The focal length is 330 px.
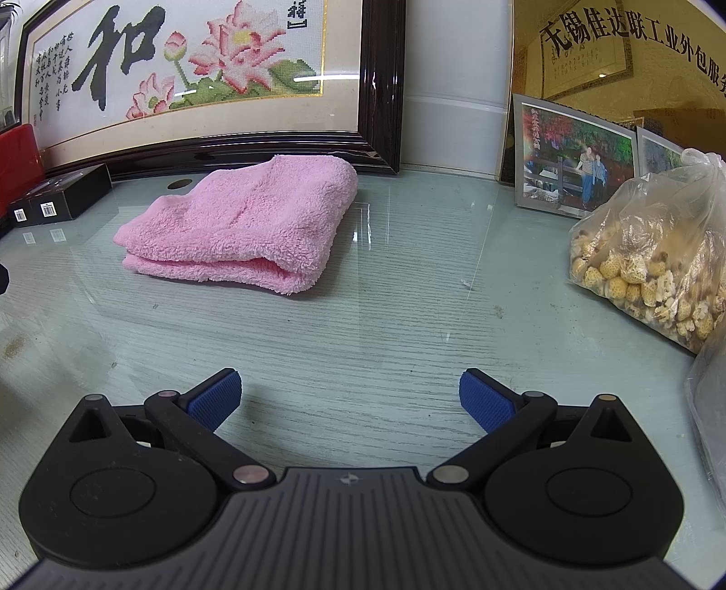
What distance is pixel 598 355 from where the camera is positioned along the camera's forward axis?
17.4 cm

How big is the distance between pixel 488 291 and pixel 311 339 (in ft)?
0.415

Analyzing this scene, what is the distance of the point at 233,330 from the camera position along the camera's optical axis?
0.197 m

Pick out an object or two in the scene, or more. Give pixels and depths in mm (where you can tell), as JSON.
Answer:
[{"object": "towel", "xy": [245, 226]}, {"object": "boxes", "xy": [54, 199]}, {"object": "embroidery", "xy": [181, 73], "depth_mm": 358}]

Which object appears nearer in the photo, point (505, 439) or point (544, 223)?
point (505, 439)

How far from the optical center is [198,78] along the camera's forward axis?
36.0 centimetres

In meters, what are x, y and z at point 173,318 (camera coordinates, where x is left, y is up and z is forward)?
(0.119, -0.014, 0.204)

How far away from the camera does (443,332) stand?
195 mm

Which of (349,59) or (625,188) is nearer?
(625,188)

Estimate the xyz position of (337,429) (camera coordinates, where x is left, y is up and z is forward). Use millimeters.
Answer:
(7, -61, 148)

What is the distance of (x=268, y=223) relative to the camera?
224mm

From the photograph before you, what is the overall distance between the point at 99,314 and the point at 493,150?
19.10 inches

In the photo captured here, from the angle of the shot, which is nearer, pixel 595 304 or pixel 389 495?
pixel 389 495

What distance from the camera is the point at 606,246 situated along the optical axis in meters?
0.197

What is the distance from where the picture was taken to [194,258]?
0.206 m

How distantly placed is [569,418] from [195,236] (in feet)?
0.741

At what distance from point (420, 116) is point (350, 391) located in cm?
38.6

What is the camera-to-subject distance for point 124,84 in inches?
14.55
